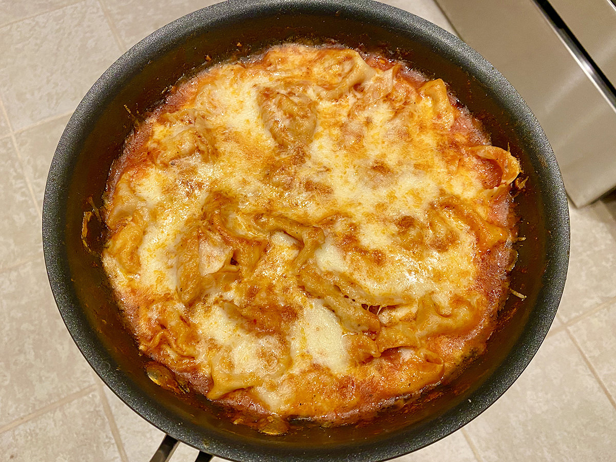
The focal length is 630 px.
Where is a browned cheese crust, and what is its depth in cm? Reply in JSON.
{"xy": [309, 232], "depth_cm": 37.2}
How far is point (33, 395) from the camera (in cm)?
47.4
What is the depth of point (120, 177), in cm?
40.4
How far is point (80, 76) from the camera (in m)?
0.552
